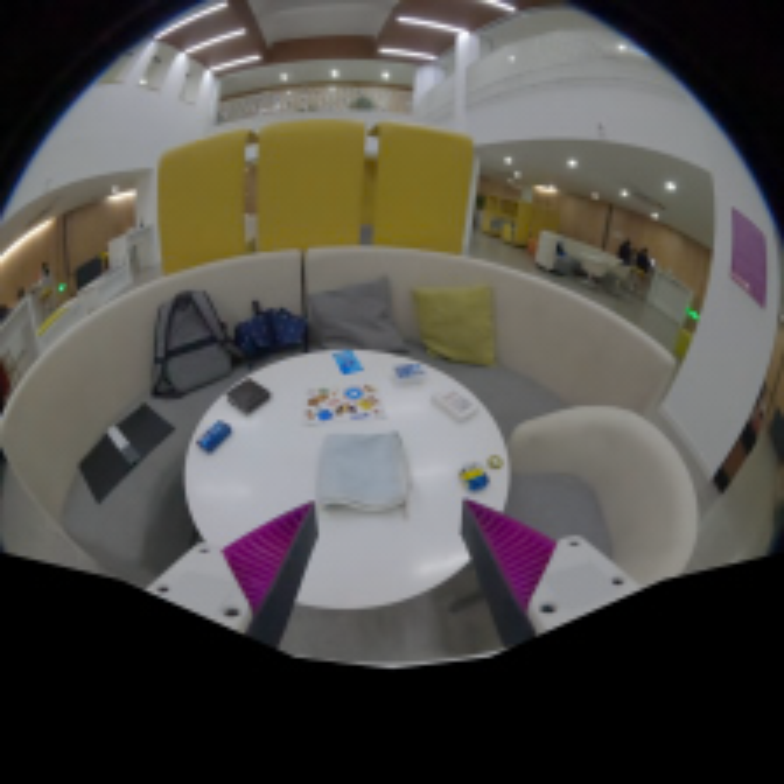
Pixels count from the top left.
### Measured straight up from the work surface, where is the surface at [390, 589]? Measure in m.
Its height is 0.000 m.

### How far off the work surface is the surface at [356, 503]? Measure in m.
Its height is 0.015 m.

